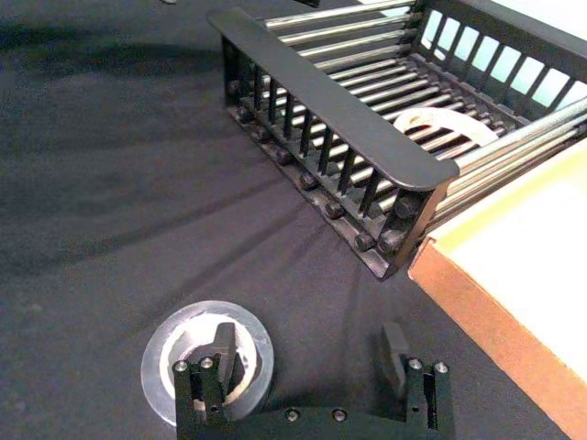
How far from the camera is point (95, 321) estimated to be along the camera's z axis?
19.6cm

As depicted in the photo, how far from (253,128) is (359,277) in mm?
164

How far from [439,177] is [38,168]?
0.910ft

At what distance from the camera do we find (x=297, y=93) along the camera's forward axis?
0.671 ft

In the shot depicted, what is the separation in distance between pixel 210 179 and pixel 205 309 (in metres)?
0.127

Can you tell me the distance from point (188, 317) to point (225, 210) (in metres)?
0.097

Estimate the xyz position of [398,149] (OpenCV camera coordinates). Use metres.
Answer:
(0.050, -0.037, 0.176)

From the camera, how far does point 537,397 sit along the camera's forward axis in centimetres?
18.5

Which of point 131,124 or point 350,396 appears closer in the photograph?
point 350,396

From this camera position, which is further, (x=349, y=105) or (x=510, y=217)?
(x=510, y=217)

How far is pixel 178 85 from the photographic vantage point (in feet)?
1.178

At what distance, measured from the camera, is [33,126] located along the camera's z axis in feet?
0.973

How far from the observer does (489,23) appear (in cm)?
32.7

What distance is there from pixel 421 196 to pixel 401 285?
74 millimetres

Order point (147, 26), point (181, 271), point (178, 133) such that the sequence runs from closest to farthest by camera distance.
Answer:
point (181, 271)
point (178, 133)
point (147, 26)

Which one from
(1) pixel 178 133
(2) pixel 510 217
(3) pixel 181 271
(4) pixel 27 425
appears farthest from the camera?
(1) pixel 178 133

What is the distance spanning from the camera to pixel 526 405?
18.7 cm

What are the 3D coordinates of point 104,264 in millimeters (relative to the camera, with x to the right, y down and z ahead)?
(-117, 24, 219)

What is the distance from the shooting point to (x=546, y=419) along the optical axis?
184mm

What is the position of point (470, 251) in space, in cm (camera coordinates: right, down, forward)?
(12.2, 1.8, 25.2)

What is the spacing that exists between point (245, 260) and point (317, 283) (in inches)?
1.90

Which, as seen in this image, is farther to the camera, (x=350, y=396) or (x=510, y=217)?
(x=510, y=217)

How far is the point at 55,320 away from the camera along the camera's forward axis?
19.4 cm
